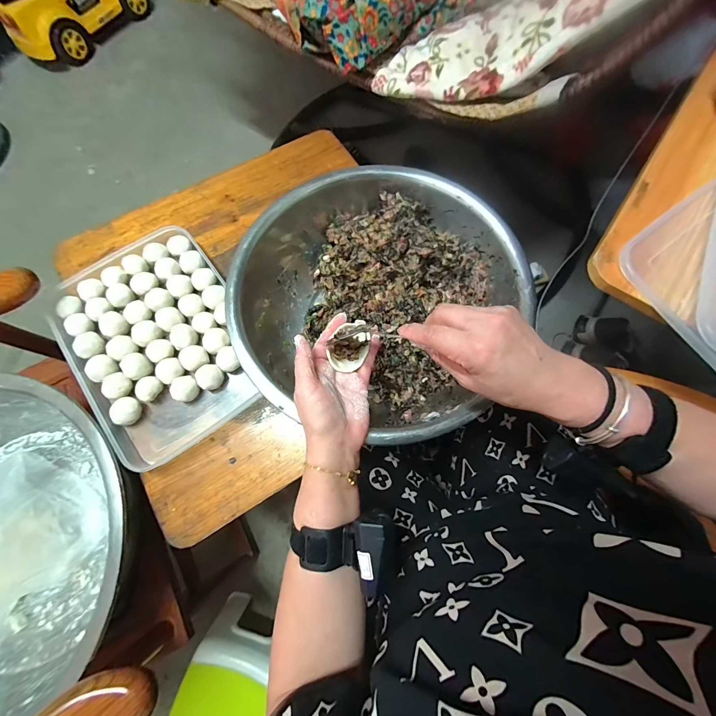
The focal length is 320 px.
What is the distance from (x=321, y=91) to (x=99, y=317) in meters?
1.406

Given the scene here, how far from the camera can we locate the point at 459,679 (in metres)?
0.194

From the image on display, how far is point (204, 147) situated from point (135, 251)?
1.047m

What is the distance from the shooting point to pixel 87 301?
513 mm

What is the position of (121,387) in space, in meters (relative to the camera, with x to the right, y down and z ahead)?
(-0.350, 0.043, 0.481)

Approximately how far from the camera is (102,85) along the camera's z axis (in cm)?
136.8

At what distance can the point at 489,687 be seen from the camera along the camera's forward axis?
0.612ft

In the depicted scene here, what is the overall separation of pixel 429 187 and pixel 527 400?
13.96 inches

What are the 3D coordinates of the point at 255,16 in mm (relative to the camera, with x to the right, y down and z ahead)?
(-218, -730, 692)

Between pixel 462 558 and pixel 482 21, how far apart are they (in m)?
0.840

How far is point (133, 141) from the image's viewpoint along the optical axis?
1.296 metres

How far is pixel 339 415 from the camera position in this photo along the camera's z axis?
31.8 cm

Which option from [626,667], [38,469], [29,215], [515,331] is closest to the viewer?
[626,667]

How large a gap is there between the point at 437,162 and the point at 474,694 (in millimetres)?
1478

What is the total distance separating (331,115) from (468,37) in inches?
32.15

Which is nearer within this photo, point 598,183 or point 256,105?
point 598,183

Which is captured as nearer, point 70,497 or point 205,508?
point 205,508

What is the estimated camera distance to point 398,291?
0.465 metres

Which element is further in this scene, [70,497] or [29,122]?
[29,122]

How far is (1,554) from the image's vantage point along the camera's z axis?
16.47 inches

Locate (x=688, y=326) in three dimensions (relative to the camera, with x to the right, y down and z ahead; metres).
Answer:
(0.345, -0.032, 0.339)

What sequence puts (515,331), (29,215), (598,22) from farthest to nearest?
(29,215) → (598,22) → (515,331)

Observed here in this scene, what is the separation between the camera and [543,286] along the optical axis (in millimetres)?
1044
